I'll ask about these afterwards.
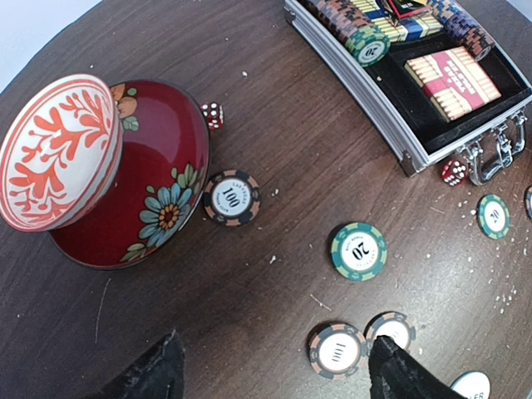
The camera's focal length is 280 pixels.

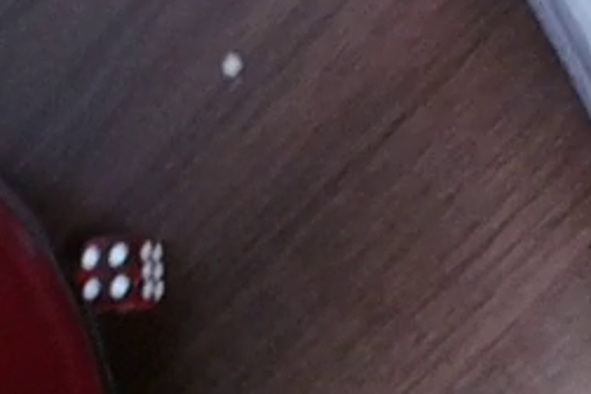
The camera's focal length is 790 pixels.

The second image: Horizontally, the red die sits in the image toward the left.
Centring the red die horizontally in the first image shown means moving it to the left.
